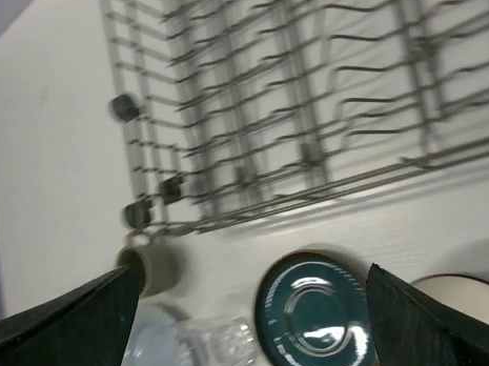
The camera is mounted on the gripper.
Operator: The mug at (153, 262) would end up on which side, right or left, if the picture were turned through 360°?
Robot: left
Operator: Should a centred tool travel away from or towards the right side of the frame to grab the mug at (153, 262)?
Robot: away from
